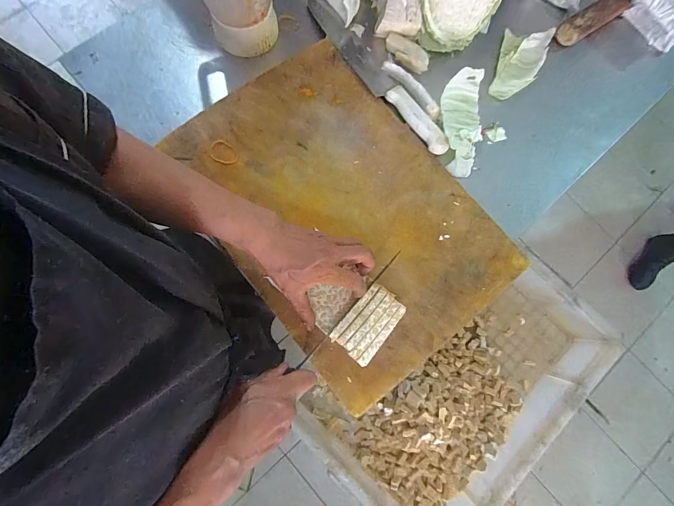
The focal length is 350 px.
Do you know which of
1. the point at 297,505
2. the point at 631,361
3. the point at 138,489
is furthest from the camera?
the point at 631,361

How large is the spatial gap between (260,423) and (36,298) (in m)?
0.281

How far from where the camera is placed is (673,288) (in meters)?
1.342

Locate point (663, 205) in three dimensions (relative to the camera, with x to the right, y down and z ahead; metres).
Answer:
(1.380, -0.199, 1.489)

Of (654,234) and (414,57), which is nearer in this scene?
(414,57)

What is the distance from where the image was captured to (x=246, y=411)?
36.9 centimetres

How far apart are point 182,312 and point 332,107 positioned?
0.396 meters

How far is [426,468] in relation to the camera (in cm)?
78.9

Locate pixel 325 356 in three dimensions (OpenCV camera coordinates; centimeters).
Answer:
(-1.5, 13.8, 47.0)

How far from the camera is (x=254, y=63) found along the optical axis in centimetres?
57.0

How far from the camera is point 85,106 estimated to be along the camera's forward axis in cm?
32.7

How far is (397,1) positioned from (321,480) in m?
1.325

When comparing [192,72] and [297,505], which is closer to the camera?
[192,72]

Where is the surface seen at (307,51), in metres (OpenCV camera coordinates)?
(-0.047, -0.323, 0.566)

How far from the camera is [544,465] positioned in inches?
49.54

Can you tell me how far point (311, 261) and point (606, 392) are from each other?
146.9cm

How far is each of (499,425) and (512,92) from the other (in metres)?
0.708

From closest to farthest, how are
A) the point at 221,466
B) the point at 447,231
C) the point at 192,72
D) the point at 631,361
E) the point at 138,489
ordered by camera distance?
the point at 138,489 → the point at 221,466 → the point at 447,231 → the point at 192,72 → the point at 631,361

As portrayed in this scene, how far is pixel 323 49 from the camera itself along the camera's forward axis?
571 millimetres

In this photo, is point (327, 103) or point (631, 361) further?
point (631, 361)

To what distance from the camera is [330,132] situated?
53.3 centimetres

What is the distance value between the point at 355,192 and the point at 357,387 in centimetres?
26.9

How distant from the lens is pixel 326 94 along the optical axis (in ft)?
1.795
